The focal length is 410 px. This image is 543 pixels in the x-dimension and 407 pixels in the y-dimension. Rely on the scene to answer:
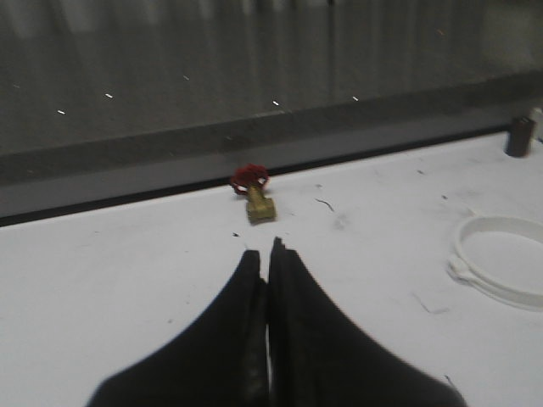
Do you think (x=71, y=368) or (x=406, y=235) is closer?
(x=71, y=368)

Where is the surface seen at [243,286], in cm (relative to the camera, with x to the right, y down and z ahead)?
(-0.7, 2.4, 10.0)

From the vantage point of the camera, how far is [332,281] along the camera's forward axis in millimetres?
421

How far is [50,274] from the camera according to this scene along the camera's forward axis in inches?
17.78

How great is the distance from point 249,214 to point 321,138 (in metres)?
0.17

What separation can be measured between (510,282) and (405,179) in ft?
0.66

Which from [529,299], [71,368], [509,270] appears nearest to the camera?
[71,368]

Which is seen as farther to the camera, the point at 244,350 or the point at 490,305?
the point at 490,305

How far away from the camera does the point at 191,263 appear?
45.6 cm

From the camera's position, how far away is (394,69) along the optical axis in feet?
2.17

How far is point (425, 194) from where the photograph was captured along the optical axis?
54.1cm

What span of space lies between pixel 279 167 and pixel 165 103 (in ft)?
0.61

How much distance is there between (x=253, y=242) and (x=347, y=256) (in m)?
0.11

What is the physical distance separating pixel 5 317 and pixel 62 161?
0.19 m

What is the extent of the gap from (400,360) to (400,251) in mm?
404

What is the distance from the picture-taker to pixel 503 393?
31.4 centimetres

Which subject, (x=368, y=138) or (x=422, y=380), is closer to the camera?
(x=422, y=380)

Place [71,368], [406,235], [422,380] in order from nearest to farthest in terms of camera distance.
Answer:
1. [422,380]
2. [71,368]
3. [406,235]

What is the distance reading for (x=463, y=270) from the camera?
406 mm

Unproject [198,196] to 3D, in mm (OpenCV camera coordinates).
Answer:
(-100, 16, 565)

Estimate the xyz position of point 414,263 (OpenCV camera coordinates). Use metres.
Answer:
(0.149, 0.082, 0.437)

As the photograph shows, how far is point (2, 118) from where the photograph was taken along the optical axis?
581 mm

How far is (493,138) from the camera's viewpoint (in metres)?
0.66
